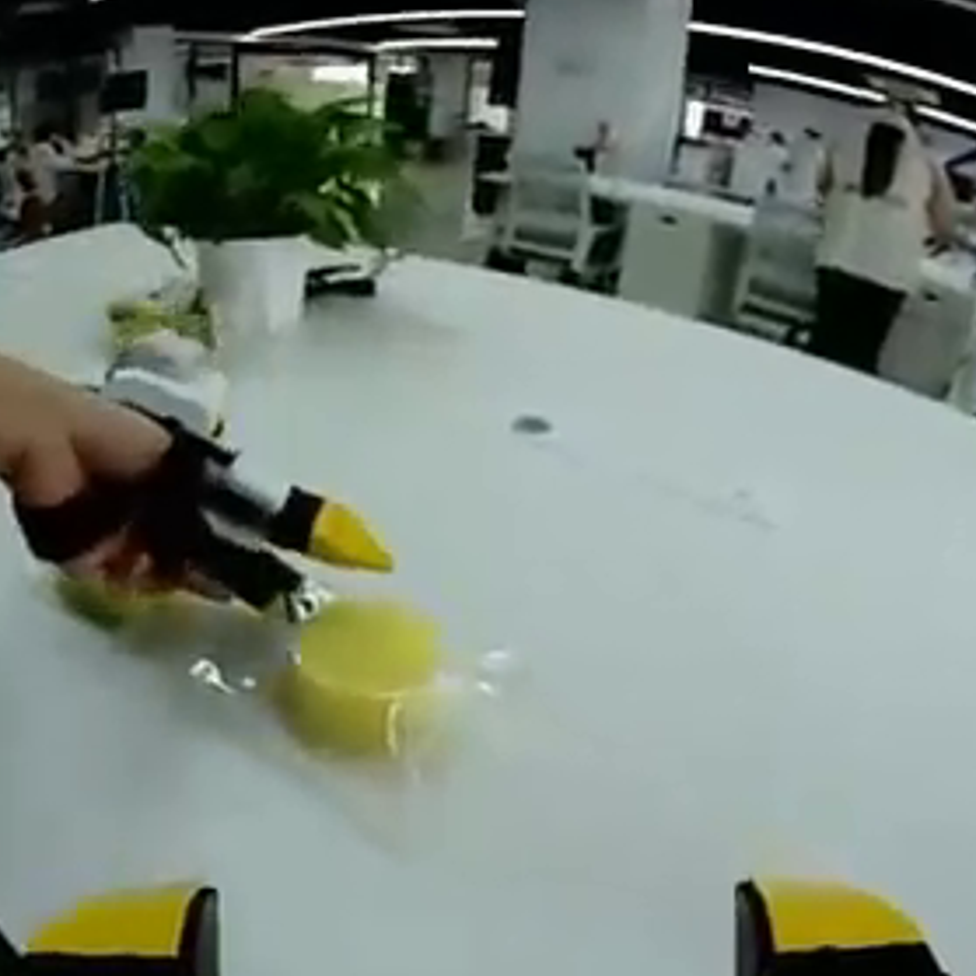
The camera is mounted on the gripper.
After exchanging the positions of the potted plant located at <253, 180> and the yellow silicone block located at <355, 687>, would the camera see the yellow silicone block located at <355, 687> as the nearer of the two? No.
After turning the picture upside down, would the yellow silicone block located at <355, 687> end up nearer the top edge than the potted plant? Yes.
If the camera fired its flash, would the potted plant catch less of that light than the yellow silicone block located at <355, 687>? Yes.
